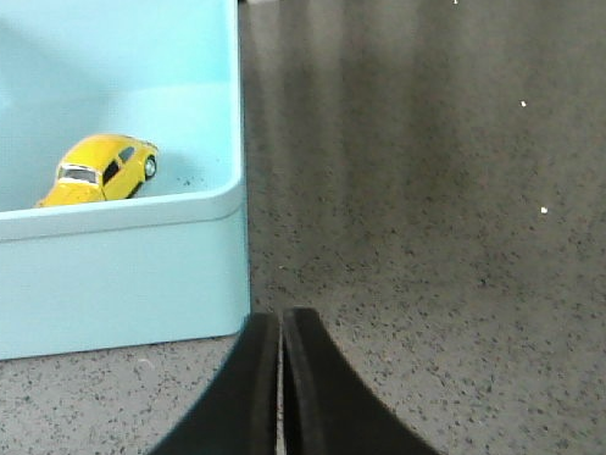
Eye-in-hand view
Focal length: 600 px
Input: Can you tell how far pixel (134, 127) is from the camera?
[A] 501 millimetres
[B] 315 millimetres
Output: A
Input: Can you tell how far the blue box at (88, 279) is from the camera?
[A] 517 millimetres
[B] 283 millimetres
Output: B
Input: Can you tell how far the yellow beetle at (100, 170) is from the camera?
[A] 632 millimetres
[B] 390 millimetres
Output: B
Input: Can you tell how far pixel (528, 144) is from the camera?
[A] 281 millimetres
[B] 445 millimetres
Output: B
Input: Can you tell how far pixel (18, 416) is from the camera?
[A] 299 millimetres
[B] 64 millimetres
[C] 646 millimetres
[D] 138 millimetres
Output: A
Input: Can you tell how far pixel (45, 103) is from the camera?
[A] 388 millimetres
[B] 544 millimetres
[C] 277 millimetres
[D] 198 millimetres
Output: B
